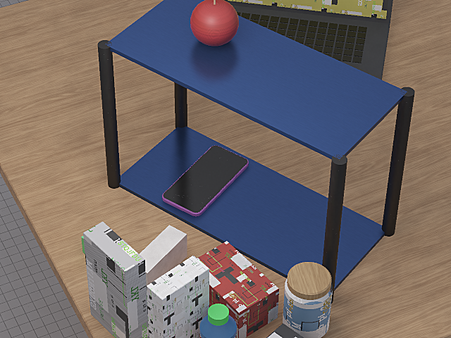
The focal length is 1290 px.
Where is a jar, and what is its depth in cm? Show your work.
Pixel: (308, 299)
Edge pixels: (284, 298), (331, 301)
Apparent size = √((331 − 284)² + (301 − 298)²) = 47 px
Real size ≈ 6.9 cm
Distance from the camera = focal length × real size ÷ apparent size = 1290 × 6.9 ÷ 47 = 189.4 cm
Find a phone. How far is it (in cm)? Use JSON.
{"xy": [205, 180], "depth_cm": 216.4}
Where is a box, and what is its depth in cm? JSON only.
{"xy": [115, 283], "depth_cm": 183.7}
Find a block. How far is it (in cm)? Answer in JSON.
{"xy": [164, 253], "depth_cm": 199.5}
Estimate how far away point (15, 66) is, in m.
2.40
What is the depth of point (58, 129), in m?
2.28
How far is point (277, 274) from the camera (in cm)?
203.3
